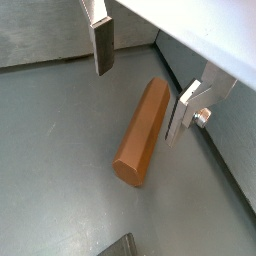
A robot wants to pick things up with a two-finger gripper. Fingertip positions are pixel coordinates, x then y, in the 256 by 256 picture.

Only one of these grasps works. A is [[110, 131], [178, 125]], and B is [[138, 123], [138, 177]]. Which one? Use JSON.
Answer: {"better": "A", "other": "too_narrow"}

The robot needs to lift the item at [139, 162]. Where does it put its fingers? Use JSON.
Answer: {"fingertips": [[122, 120], [166, 143]]}

